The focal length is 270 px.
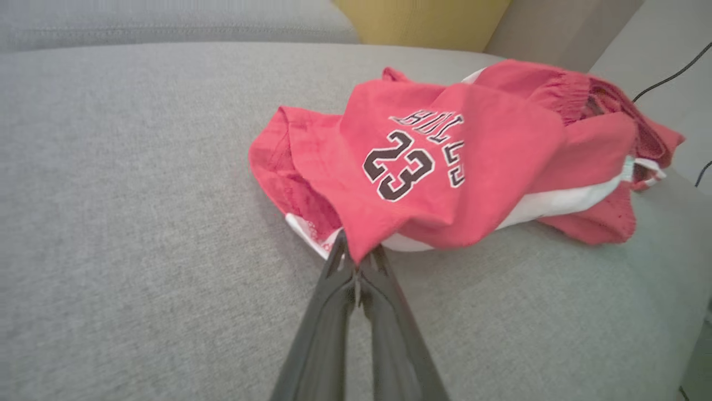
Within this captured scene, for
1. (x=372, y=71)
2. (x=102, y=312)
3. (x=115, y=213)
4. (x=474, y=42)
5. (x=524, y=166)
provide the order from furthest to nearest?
(x=474, y=42) > (x=372, y=71) > (x=524, y=166) > (x=115, y=213) > (x=102, y=312)

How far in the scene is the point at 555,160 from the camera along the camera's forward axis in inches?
6.27

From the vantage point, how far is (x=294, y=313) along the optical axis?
0.392 feet

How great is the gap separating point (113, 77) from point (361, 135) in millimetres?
193

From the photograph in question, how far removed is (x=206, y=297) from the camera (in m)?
0.11

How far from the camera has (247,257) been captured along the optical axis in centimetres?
12.9

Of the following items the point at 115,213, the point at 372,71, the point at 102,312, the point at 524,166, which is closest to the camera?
the point at 102,312

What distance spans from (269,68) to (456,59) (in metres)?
0.31

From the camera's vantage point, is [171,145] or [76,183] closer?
[76,183]

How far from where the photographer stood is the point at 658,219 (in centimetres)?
26.8

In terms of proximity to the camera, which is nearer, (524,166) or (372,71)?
(524,166)

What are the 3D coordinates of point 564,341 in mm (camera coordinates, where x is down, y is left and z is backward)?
(74, -120, -152)

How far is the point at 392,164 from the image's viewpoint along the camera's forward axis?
5.58 inches

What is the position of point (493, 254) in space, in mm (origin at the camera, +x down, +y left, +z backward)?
(26, -86, -170)

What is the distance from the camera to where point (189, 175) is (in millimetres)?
148

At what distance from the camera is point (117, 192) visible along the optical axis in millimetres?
132

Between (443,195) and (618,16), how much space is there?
84.5 cm

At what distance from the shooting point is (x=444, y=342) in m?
0.13

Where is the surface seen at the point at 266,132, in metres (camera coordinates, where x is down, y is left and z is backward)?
(-0.049, 0.056, -0.168)

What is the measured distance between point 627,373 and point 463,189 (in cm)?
16.0

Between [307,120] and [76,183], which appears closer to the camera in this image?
[76,183]

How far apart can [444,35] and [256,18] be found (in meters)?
0.37

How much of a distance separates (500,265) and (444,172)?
0.08 metres
